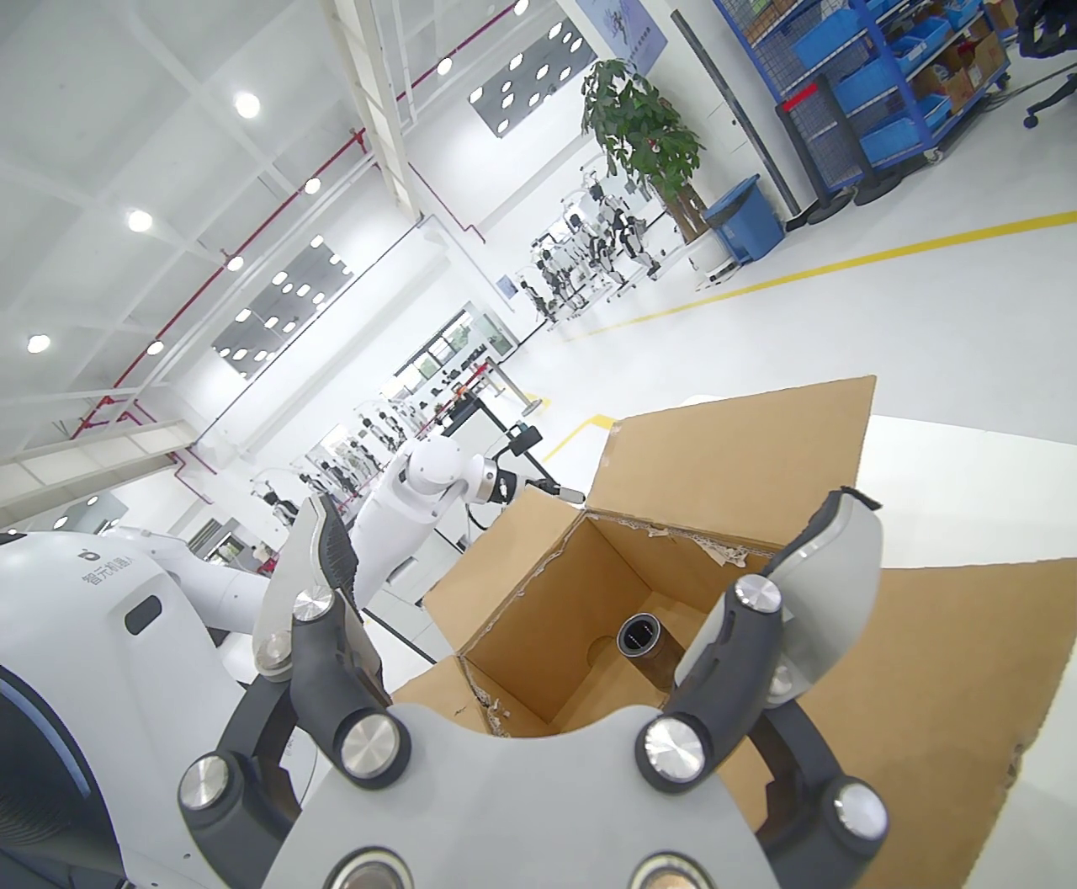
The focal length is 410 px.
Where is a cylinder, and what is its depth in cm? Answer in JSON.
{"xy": [652, 649], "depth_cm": 39.4}
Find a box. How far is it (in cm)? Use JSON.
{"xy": [936, 702], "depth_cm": 25.7}
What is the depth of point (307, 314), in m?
5.96
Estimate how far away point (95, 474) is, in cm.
455.2
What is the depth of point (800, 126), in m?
2.77
